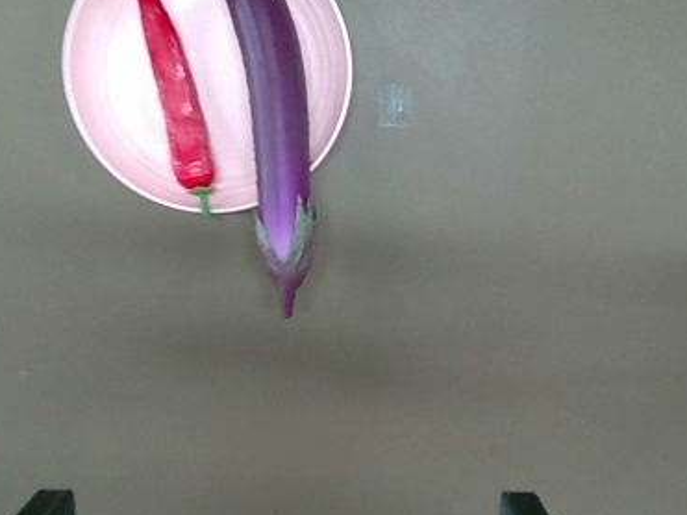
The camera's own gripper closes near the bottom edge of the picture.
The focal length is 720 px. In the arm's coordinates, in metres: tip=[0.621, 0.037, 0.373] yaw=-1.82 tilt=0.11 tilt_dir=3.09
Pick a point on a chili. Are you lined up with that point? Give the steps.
Chili: pixel (169, 82)
Spot straight below the gripper: (309, 239)
Offset right in the image: about -0.095 m
Offset up in the image: about 0.104 m
Image right, in the arm's axes = (cos(yaw), sin(yaw)) = (cos(-1.82), sin(-1.82)) = (-0.247, -0.969)
Image up, in the arm's axes = (-sin(yaw), cos(yaw)) = (0.969, -0.247)
Move = offset right * image right + offset up * image up = -0.095 * (-0.247, -0.969) + 0.104 * (0.969, -0.247) = (0.124, 0.066) m
Target = tip + move = (0.621, 0.037) + (0.124, 0.066) = (0.745, 0.103) m
Distance to move = sqrt(0.124^2 + 0.066^2) = 0.140 m
Lined up (within 0.02 m)? 0.140 >= 0.02, so no
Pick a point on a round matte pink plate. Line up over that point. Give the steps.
Round matte pink plate: pixel (108, 110)
Spot straight below the gripper: (309, 239)
Offset right in the image: about -0.142 m
Offset up in the image: about 0.086 m
Image right, in the arm's axes = (cos(yaw), sin(yaw)) = (cos(-1.82), sin(-1.82)) = (-0.247, -0.969)
Image up, in the arm's axes = (-sin(yaw), cos(yaw)) = (0.969, -0.247)
Move = offset right * image right + offset up * image up = -0.142 * (-0.247, -0.969) + 0.086 * (0.969, -0.247) = (0.118, 0.116) m
Target = tip + move = (0.621, 0.037) + (0.118, 0.116) = (0.739, 0.153) m
Distance to move = sqrt(0.118^2 + 0.116^2) = 0.165 m
Lined up before moving (within 0.02 m)? 0.165 >= 0.02, so no
